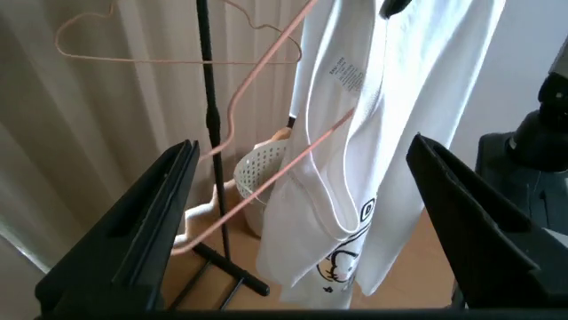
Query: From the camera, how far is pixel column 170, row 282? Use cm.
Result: Around 118.8 cm.
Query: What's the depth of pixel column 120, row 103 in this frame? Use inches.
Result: Around 29.8 in.
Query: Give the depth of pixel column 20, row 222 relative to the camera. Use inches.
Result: Around 26.4 in.
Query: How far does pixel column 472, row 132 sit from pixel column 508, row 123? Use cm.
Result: Around 14.7 cm.
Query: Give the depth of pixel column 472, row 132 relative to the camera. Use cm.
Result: Around 142.0 cm.
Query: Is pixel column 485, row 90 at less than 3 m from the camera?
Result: Yes.
